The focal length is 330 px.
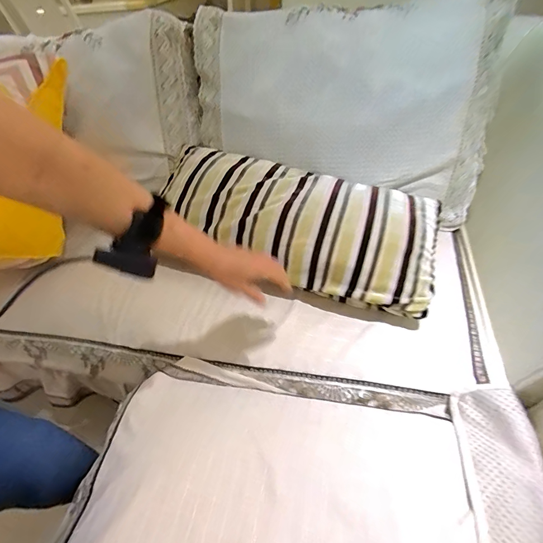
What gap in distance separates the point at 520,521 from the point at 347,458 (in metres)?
0.23

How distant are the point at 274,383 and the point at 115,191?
469mm

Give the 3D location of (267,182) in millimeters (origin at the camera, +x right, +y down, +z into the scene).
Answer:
(-9, -202, 754)

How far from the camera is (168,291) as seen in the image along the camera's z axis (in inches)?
29.32

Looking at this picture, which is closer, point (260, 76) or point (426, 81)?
point (426, 81)

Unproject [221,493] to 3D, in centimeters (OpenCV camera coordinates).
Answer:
(-7.2, 32.1, 48.3)

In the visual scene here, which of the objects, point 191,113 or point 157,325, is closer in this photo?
point 157,325

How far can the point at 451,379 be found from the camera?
0.61m

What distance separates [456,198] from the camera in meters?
0.92

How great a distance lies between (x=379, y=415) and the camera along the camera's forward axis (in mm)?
576

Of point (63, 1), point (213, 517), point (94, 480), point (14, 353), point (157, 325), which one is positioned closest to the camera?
point (213, 517)

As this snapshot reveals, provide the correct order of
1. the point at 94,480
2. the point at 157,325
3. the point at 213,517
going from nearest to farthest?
the point at 213,517 → the point at 94,480 → the point at 157,325

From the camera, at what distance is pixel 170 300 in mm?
736

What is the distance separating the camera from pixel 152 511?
474mm

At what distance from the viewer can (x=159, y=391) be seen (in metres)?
0.64

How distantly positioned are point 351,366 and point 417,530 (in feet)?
0.86

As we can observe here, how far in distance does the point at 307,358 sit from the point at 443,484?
0.942ft

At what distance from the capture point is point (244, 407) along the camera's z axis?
0.60 metres

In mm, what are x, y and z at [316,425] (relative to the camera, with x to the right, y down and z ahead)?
(76, 262, 566)

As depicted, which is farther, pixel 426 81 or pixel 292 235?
pixel 426 81

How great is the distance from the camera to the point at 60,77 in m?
0.83

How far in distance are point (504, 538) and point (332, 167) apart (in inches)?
28.74

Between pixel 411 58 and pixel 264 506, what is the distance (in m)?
0.90
